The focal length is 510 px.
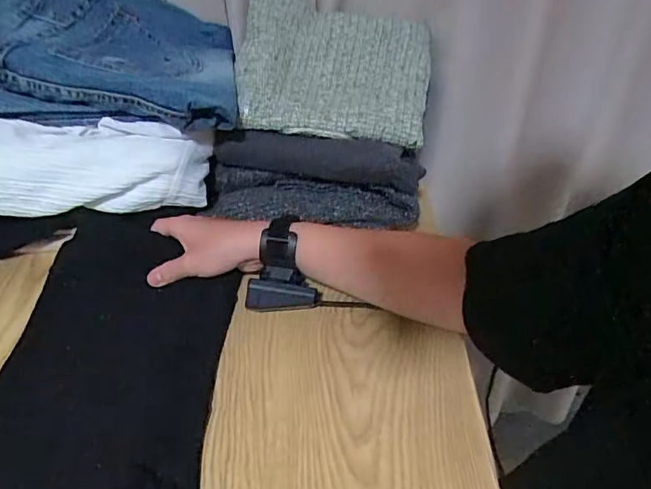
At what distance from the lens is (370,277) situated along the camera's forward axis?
1.609 feet

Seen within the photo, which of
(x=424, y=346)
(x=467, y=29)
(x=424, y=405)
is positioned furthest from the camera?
(x=467, y=29)

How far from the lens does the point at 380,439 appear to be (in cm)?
43.1

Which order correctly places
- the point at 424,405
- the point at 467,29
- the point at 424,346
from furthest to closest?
1. the point at 467,29
2. the point at 424,346
3. the point at 424,405

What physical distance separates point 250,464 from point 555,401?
0.261 meters

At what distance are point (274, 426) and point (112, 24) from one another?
1.652 feet

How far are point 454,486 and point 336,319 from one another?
189 mm

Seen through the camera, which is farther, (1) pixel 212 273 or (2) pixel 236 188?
(2) pixel 236 188

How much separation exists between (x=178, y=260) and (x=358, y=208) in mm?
209

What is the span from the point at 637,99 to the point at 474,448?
0.502 meters

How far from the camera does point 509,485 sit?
1.305 feet

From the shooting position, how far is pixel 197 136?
562mm

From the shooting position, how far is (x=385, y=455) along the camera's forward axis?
420 millimetres

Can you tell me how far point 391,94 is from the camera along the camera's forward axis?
1.986 feet

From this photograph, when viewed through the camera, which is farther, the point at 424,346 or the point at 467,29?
the point at 467,29

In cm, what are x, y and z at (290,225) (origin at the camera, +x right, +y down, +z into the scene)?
(-3.5, -1.8, 49.7)

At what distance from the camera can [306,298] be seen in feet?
1.692

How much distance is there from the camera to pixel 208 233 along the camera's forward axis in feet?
1.711

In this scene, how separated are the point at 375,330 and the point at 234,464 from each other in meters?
0.188

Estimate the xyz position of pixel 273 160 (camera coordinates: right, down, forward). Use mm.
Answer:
(-62, -99, 597)

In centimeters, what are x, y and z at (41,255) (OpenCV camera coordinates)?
(-33.1, 1.2, 58.5)

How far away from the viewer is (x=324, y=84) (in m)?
0.629

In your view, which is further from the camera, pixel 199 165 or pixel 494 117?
pixel 494 117
